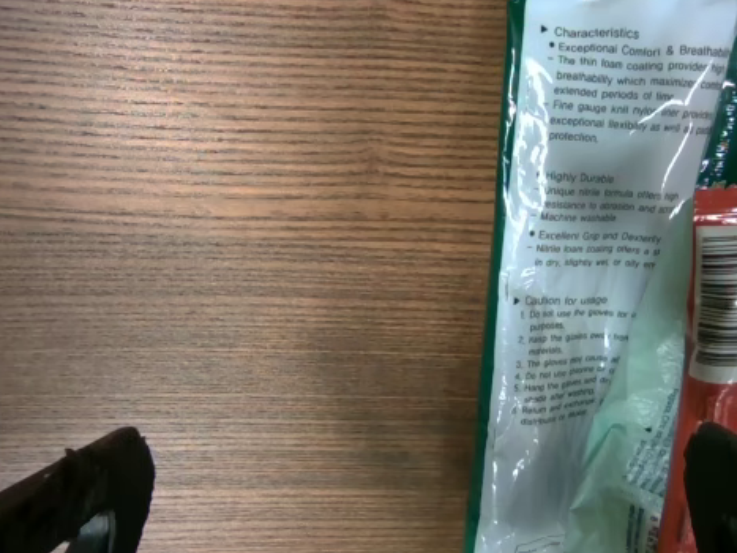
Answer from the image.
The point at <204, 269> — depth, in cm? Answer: 14.9
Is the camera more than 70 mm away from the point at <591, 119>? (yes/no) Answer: Yes
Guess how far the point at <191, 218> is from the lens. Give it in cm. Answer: 14.6
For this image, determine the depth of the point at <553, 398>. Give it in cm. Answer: 13.8
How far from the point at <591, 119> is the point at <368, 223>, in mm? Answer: 63
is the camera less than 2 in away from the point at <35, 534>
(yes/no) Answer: No
